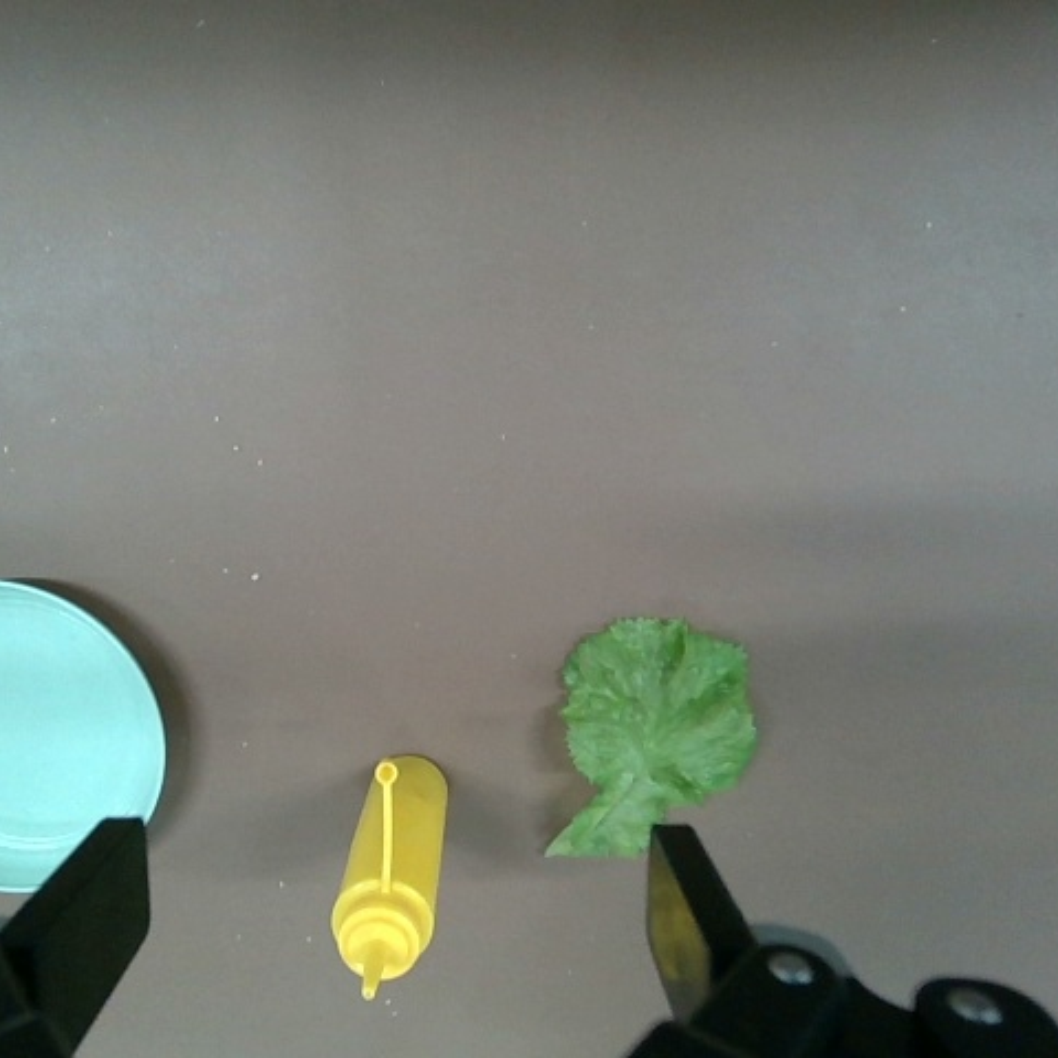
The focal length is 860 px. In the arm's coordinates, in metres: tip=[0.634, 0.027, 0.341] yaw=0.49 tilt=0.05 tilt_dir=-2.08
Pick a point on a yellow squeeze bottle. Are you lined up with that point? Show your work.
Yellow squeeze bottle: pixel (384, 909)
Spot straight below the gripper: (461, 551)
Error right in the image ≈ -0.031 m
Error up in the image ≈ -0.140 m
Image right, in the arm's axes = (cos(yaw), sin(yaw)) = (cos(0.49), sin(0.49)) = (0.882, 0.471)
Image up, in the arm's axes = (-sin(yaw), cos(yaw)) = (-0.471, 0.882)
Move = error right · image right + error up · image up = -0.031 · (0.882, 0.471) + (-0.140) · (-0.471, 0.882) = (0.039, -0.138) m
Goal = tip + move = (0.634, 0.027) + (0.039, -0.138) = (0.673, -0.111) m
Distance to move = √(0.039² + (-0.138)²) = 0.143 m
Lined up (within 0.02 m)? 0.143 ≥ 0.02, so no
